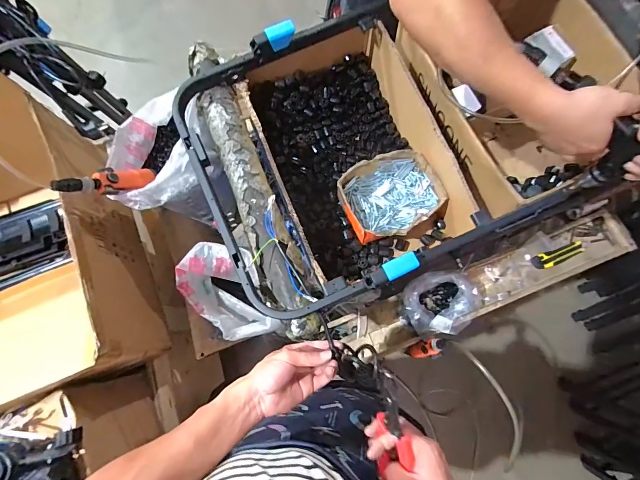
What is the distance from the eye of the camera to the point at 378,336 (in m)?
0.888

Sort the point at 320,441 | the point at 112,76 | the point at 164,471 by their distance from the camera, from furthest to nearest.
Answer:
the point at 112,76
the point at 320,441
the point at 164,471

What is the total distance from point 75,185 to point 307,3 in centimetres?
194.3

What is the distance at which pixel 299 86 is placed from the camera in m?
0.801

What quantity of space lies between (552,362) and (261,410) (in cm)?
134.4

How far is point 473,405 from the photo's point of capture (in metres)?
1.294

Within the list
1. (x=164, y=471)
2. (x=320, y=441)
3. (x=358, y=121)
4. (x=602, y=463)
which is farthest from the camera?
(x=602, y=463)

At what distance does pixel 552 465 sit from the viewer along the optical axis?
1355mm

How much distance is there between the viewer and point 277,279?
0.594 metres

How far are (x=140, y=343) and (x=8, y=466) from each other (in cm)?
24.0

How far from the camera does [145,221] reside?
975 mm

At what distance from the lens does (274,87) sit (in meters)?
0.798

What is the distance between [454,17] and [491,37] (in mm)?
51

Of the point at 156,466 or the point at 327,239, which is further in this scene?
the point at 327,239

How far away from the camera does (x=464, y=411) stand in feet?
4.280

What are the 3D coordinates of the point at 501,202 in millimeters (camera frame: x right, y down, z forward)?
(333, -68, 639)

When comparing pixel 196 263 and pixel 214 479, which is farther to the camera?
pixel 196 263

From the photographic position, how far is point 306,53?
807mm

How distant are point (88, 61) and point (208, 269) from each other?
4.364 ft

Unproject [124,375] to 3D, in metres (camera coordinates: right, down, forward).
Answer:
(-0.428, 0.296, 0.753)

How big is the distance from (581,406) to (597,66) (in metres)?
1.204

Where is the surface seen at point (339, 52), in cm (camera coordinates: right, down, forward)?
(4.5, -43.3, 81.6)
